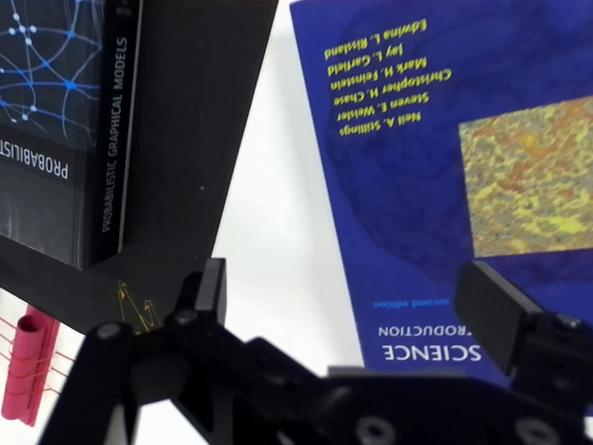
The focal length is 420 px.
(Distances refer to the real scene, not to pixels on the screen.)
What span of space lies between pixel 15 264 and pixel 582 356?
1.537ft

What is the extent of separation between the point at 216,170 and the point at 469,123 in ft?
0.565

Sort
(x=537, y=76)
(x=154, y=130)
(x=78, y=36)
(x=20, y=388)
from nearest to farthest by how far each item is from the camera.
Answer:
(x=537, y=76) → (x=78, y=36) → (x=154, y=130) → (x=20, y=388)

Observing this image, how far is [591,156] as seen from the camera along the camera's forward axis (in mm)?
214

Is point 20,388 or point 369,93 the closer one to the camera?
point 369,93

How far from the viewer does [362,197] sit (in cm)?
25.1

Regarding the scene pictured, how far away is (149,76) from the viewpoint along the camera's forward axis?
300 millimetres

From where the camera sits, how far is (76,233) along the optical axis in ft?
1.003

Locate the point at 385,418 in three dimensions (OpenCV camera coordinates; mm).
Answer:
(16, 35, 77)

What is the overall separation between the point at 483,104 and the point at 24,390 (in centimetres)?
53.2

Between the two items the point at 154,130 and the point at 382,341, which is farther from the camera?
the point at 154,130

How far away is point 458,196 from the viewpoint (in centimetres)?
23.6

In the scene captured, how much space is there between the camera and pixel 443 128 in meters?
0.227

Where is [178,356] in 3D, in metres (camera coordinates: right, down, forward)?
(-0.030, 0.034, 0.105)

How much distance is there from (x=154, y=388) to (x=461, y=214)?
7.42 inches

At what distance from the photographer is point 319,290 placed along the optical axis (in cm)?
32.4

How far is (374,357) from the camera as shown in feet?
0.933
